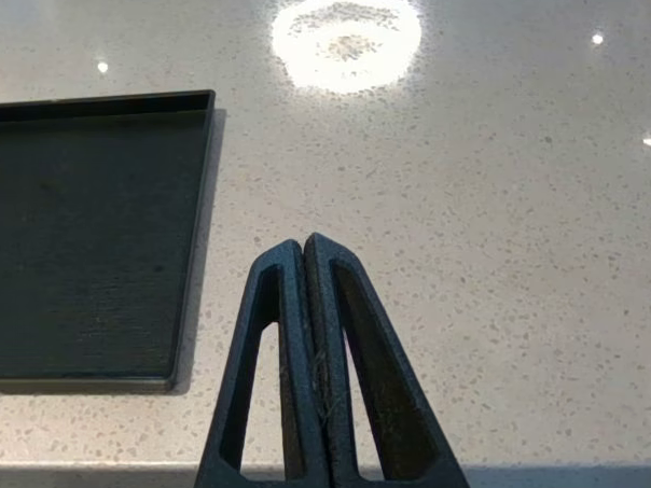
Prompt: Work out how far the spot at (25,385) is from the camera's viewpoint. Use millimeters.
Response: 343 mm

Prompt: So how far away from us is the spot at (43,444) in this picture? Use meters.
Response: 0.323 m

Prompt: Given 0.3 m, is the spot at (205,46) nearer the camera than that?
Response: no

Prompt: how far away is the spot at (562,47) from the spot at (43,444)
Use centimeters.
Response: 45.6 cm

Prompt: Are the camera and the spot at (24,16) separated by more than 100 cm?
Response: no

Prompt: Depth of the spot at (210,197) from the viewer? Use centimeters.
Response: 44.5 cm

